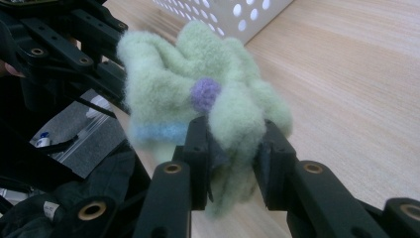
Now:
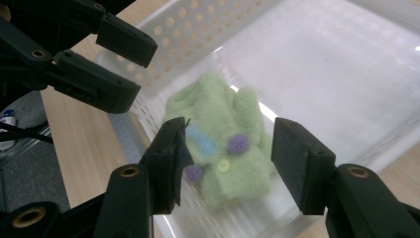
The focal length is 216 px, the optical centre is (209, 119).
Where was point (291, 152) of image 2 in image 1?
on the gripper
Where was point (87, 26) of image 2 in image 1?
moved
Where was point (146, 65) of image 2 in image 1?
moved
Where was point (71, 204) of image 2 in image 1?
hidden
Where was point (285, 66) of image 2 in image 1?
out of view
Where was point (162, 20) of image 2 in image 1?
out of view
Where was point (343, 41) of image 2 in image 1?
out of view
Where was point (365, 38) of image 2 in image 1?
out of view
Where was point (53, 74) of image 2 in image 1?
on the gripper
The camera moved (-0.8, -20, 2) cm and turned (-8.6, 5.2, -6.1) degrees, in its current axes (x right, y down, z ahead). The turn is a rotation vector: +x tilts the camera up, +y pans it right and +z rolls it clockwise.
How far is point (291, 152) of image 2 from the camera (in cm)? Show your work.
In image 1: it moves with the camera, so can't triangulate
Estimated depth ≈ 8.4 cm
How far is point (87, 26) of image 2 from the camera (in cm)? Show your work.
In image 1: it moved, so can't triangulate
Estimated depth ≈ 15.4 cm
